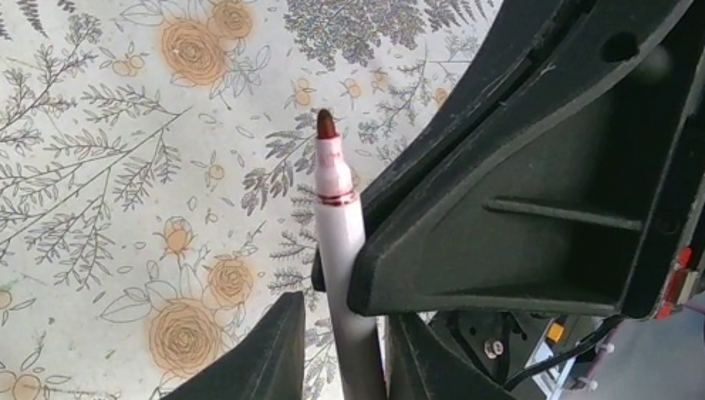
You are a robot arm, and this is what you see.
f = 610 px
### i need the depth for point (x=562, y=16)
Looks like 15.3 centimeters.

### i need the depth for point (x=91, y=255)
Looks like 30.4 centimeters.

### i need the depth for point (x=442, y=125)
Looks like 14.0 centimeters.

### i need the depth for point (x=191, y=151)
Looks like 35.5 centimeters.

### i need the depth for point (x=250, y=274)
Looks like 35.3 centimeters.

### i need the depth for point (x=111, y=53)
Looks like 34.4 centimeters.

